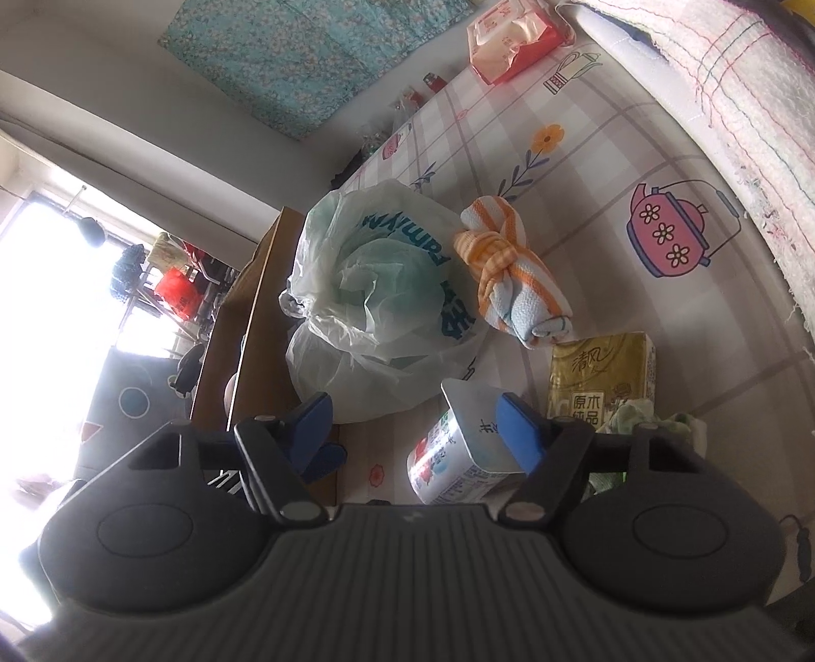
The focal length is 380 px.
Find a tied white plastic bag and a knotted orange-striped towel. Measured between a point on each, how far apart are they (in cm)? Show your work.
Tied white plastic bag: at (382, 301), depth ≈ 28.0 cm
Knotted orange-striped towel: at (515, 269), depth ≈ 23.9 cm
Gap across the image ≈ 9.0 cm
Depth gap = 28.0 − 23.9 = 4.1 cm
Total distance = √(gap across the image² + depth gap²) = √(9.0² + 4.1²) = 9.9 cm
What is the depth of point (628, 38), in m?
0.23
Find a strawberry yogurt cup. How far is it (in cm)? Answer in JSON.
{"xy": [458, 458], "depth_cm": 18.9}
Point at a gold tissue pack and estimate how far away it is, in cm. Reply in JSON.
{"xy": [601, 377], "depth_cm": 16.5}
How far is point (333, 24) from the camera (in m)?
1.44
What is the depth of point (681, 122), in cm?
19.6
